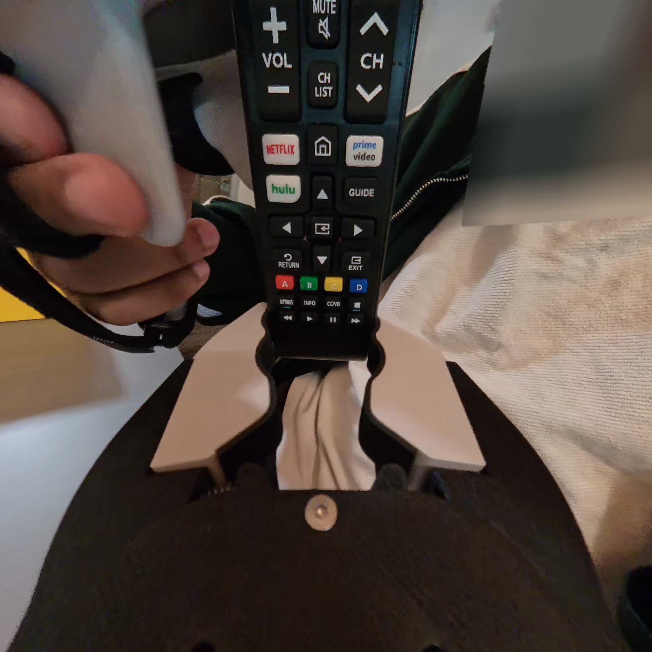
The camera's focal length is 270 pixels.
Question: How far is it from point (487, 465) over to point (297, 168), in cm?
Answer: They're about 9.2 cm apart.

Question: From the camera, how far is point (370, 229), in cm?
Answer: Looks like 8.9 cm.

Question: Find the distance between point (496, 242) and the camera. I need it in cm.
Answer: It's roughly 22.0 cm from the lens.

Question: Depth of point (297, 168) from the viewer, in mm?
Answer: That's 81 mm.

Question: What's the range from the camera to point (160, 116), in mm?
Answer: Depth: 57 mm.

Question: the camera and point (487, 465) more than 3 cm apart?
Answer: yes

